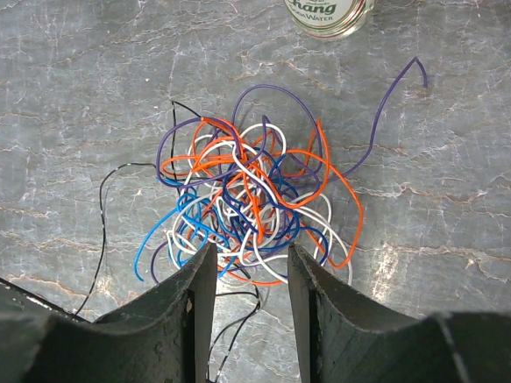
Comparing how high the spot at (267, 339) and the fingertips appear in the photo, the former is lower.
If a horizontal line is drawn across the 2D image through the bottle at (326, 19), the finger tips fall below it.
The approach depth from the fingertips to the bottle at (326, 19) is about 14.4 cm.
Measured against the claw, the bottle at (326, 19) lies right.
